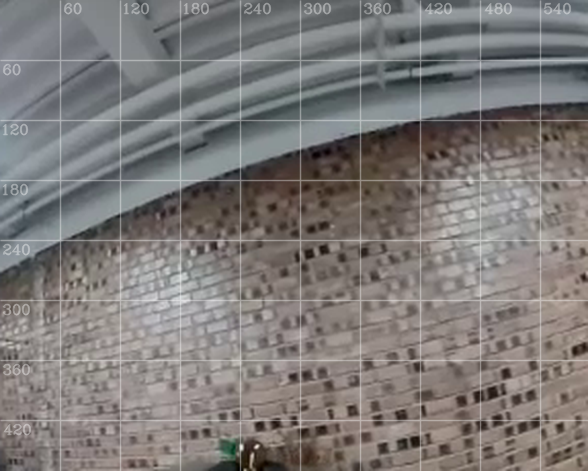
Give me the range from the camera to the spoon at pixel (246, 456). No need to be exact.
Around 0.1 meters
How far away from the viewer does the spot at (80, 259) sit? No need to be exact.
Around 1.7 meters
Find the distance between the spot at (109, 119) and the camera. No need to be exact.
Around 1.4 meters
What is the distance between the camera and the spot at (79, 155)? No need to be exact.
Around 1.7 meters
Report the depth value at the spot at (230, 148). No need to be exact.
Around 1.8 meters
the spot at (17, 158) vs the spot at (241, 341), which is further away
The spot at (17, 158)
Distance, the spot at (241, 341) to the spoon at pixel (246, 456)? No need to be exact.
Around 1.3 meters
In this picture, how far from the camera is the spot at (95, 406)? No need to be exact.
Around 1.3 meters
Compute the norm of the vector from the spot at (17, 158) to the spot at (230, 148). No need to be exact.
Around 1.6 meters
